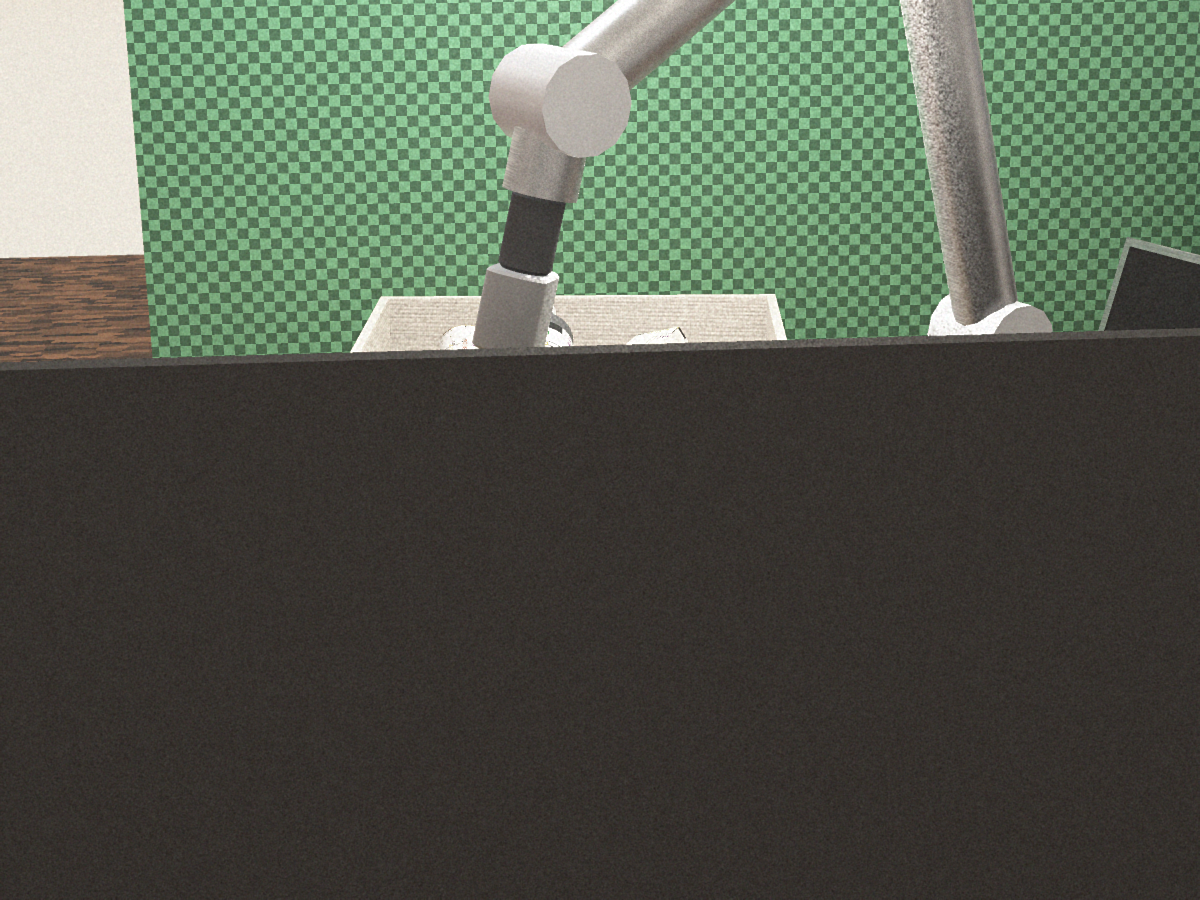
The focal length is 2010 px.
how far away is the spot at (589,239) from the camera in this shot
(Unit: m) No need to be exact. Leave out the unit.
2.3
Would you say the spot at (597,8) or the spot at (163,650) is farther from the camera?
spot at (597,8)
How far is the spot at (542,97) away from the spot at (740,321), in m? No need to be exact. Leave out the unit.
0.7
depth from camera for the spot at (740,321)
(Unit: m) No need to be exact. Leave out the unit.
2.0
In this picture, how far from the camera is the spot at (429,868), in m? No need to be exact. Leave out the unit.
1.4
Tell me how far it is between the spot at (589,239) and the spot at (890,560). (Unit: m) No need to be exact. Leave out the unit.
1.0
